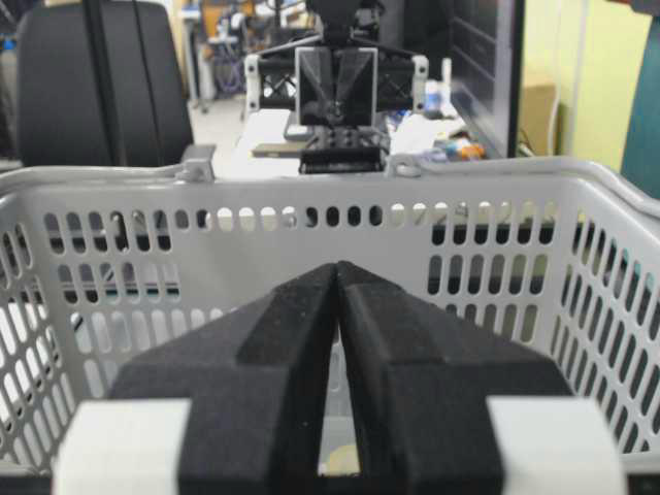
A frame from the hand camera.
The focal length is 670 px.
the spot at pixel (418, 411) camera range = 7.9 cm
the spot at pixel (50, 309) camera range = 41.9 cm
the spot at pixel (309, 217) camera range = 41.5 cm
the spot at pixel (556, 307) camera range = 43.2 cm
